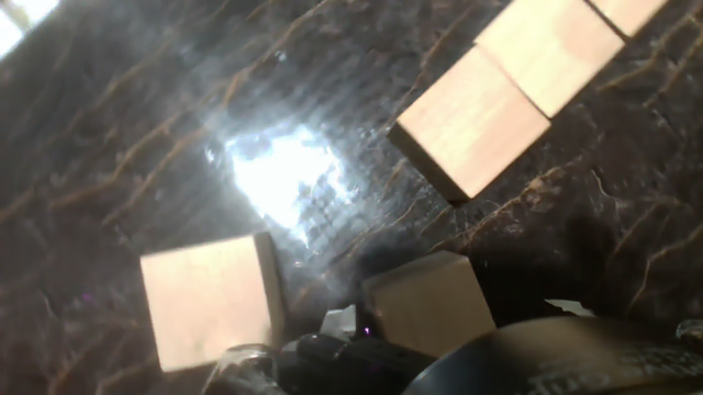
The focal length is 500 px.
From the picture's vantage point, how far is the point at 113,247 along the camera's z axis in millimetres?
257

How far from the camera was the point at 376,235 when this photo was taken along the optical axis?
0.874ft

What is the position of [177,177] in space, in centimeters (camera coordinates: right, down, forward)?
(-9.5, -1.2, 26.1)

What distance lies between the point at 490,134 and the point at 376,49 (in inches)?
3.37

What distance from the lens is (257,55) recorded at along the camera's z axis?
26.6 centimetres

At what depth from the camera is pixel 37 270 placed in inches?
10.03

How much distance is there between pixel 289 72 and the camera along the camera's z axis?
266mm

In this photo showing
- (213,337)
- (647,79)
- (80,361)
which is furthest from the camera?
(647,79)

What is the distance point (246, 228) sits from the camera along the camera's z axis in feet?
0.860

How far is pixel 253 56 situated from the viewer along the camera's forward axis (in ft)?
0.871

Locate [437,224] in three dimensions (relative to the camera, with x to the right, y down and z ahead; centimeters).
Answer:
(4.3, 1.3, 26.9)

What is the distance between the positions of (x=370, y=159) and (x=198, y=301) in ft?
0.374

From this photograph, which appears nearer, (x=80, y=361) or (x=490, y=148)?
(x=490, y=148)

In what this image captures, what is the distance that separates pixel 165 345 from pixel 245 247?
5.2 cm

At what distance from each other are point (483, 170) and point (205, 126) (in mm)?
145

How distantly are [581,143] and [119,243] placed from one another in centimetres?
25.3

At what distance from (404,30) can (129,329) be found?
214 millimetres

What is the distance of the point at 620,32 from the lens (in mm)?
227

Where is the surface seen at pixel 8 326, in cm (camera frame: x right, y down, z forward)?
(-17.8, 6.4, 25.3)

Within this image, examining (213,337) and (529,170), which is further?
(529,170)

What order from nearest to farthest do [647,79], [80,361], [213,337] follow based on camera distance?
1. [213,337]
2. [80,361]
3. [647,79]

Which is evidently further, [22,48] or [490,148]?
[22,48]

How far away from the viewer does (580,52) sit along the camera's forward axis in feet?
0.739
